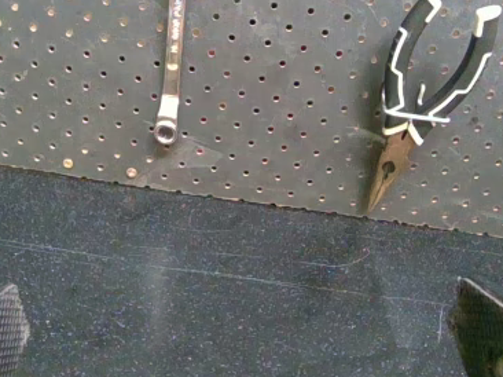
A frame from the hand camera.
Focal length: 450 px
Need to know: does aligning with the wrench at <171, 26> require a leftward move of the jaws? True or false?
true
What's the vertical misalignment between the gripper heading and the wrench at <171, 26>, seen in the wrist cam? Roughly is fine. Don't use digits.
nine millimetres up
